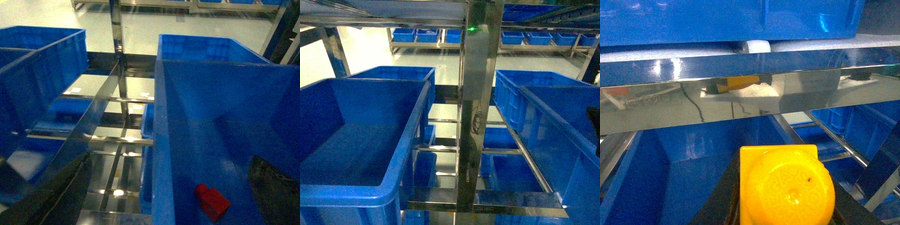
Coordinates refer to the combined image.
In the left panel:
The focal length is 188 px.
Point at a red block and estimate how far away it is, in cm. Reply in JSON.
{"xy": [212, 201], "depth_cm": 30.1}
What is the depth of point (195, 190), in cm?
33.1
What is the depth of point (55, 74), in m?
0.597
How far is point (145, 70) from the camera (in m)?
0.914
